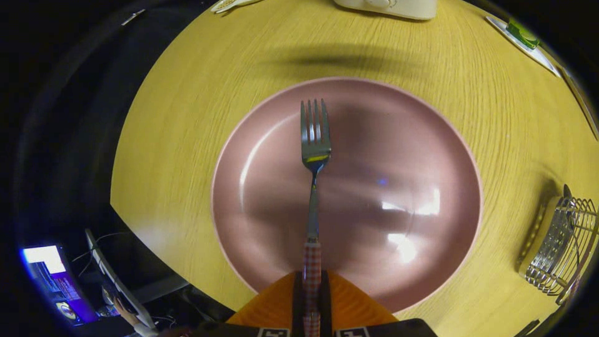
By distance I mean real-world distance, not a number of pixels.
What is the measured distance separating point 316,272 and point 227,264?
124 millimetres

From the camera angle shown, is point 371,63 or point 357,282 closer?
point 357,282

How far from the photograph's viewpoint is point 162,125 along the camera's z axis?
258 millimetres

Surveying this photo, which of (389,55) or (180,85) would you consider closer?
(389,55)

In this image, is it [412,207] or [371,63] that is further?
[371,63]

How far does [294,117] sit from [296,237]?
0.11m

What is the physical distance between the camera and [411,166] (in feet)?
0.45

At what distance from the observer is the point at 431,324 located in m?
0.11

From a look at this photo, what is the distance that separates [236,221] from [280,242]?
0.04 metres

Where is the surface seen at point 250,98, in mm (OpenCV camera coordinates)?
(-52, -86, 201)

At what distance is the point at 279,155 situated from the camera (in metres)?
0.17

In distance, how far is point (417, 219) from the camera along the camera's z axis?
0.425 ft

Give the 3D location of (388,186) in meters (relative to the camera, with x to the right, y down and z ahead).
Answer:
(0.066, 0.014, 0.141)

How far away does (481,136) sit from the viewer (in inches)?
4.77

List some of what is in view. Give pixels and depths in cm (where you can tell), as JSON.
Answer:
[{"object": "plate", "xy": [258, 150], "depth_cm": 16.9}, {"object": "fork", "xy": [314, 168], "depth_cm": 14.9}, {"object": "round wooden table", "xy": [190, 119], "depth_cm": 23.3}, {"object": "lit screen", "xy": [47, 262]}]

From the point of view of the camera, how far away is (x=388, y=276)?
12.8cm

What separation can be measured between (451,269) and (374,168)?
107 mm

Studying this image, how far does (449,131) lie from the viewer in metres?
0.12
